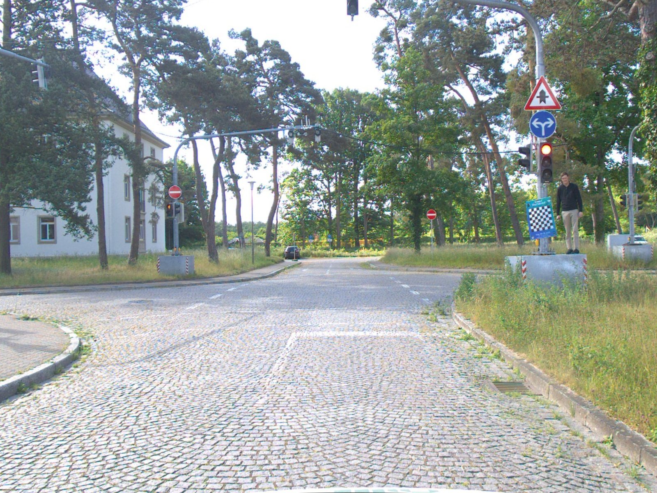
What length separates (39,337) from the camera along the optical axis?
12.3 meters

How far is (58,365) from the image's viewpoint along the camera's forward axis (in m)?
9.27

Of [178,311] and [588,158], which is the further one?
[588,158]

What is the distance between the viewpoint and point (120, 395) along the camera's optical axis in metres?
7.27

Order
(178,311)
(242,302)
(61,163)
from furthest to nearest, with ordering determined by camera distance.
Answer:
(61,163)
(242,302)
(178,311)

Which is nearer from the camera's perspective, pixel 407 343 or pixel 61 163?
pixel 407 343

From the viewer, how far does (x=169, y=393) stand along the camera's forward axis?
711 centimetres

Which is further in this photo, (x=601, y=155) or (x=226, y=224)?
(x=226, y=224)

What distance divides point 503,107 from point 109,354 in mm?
36441

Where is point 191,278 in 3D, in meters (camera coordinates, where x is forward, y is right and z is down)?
(31.36, -6.44, 1.43)

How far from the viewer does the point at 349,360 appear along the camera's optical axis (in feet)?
28.5

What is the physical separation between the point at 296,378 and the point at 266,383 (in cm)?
40

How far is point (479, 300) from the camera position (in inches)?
519

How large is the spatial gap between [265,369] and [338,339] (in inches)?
103

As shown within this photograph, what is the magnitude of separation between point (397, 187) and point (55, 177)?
22855 millimetres

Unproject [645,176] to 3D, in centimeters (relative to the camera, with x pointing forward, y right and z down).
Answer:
(1516, 737, -155)

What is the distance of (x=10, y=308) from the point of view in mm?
19713

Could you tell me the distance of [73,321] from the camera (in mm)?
16541

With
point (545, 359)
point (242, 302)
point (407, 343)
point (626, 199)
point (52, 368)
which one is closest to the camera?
point (545, 359)

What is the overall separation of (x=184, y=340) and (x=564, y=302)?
6.44 meters

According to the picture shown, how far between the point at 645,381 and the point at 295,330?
691cm

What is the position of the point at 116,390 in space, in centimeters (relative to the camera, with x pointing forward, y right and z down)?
(759, -239, 155)

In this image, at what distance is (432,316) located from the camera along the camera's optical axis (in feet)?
44.9
